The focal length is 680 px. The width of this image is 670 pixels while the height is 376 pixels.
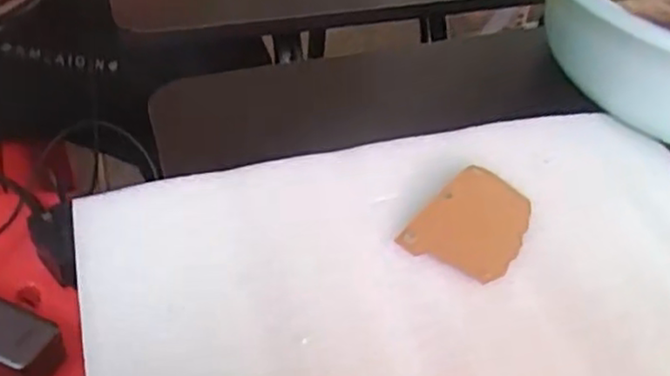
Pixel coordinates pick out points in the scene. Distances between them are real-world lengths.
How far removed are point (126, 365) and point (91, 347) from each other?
0.066 ft

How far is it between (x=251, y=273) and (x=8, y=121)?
2.436 ft

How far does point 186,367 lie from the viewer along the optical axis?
333 mm

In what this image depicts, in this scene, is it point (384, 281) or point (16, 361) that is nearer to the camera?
point (384, 281)

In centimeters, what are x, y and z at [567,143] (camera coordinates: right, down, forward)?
(14.8, -2.8, 44.1)

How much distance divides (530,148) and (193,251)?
0.217 meters

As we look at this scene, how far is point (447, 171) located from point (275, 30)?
246mm

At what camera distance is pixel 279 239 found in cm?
37.0

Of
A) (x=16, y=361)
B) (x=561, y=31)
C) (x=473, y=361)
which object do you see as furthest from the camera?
(x=16, y=361)

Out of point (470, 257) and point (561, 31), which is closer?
point (470, 257)

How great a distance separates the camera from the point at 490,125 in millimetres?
439

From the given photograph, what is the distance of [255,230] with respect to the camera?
372 mm

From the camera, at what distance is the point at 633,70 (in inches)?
17.60

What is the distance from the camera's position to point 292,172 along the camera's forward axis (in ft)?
1.330

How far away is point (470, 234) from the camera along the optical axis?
0.378 m

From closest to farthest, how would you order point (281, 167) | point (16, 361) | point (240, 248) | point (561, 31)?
point (240, 248)
point (281, 167)
point (561, 31)
point (16, 361)

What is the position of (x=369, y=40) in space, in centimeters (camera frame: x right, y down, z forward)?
(3.0, -13.0, 60.4)

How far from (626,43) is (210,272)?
11.58 inches

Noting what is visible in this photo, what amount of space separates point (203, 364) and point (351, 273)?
0.090 m

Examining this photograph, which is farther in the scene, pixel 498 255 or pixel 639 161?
pixel 639 161

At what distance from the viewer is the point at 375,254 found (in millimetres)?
372

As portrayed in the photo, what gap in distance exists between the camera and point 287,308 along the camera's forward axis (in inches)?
13.74

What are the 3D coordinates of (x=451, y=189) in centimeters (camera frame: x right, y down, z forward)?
(6.7, 0.1, 39.6)
